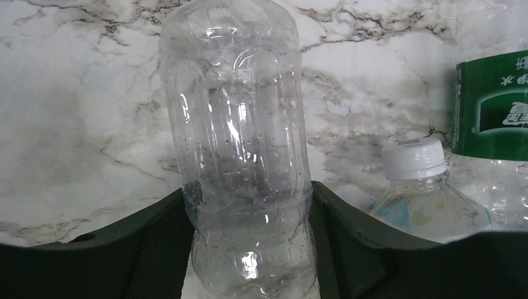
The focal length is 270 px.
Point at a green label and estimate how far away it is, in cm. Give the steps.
Position in the image: (490, 123)
Endpoints: (490, 57), (490, 158)
Apparent size = 158 - 57 = 101 px
Real size ≈ 5.4 cm
Distance = focal length × real size / apparent size = 270 × 5.4 / 101 = 14.4 cm
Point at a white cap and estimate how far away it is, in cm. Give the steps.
Position in the image: (413, 158)
Endpoints: (410, 140), (416, 179)
Apparent size = √((416 - 410)² + (179 - 140)²) = 39 px
Real size ≈ 2.0 cm
Distance = focal length × real size / apparent size = 270 × 2.0 / 39 = 13.8 cm
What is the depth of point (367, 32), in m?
0.169
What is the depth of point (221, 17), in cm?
14.5
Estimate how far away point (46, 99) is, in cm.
14.4
